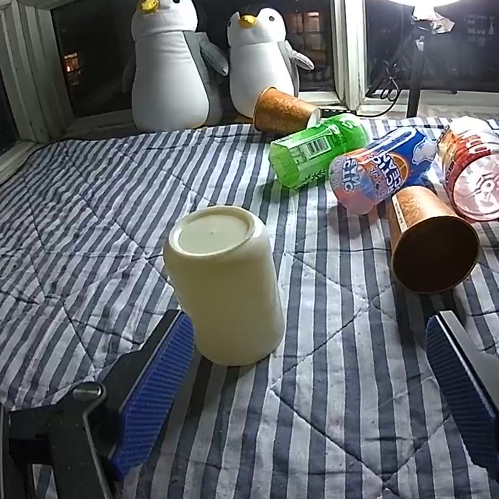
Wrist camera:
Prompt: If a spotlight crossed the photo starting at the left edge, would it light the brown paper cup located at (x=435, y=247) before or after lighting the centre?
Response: after

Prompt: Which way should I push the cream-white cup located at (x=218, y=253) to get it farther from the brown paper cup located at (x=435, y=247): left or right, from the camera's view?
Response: left

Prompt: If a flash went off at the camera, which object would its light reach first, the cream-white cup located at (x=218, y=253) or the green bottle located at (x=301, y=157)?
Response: the cream-white cup

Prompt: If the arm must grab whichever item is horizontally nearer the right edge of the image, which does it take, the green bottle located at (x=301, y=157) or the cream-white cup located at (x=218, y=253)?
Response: the green bottle

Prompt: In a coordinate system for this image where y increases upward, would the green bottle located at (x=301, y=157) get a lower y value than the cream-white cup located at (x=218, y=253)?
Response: no

